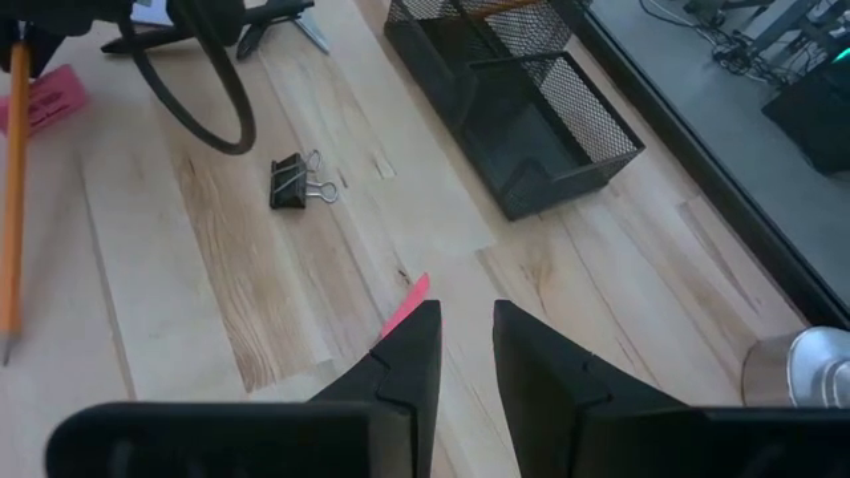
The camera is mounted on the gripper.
1. Judged from the camera's view, is the sentence 'the binder clip is not on the gripper's left' true or false?
[a] true
[b] false
[b] false
2. Should a stitched panorama frame go on the right or left edge to reveal more space on the binder clip's side of the gripper?
[a] right
[b] left
[b] left
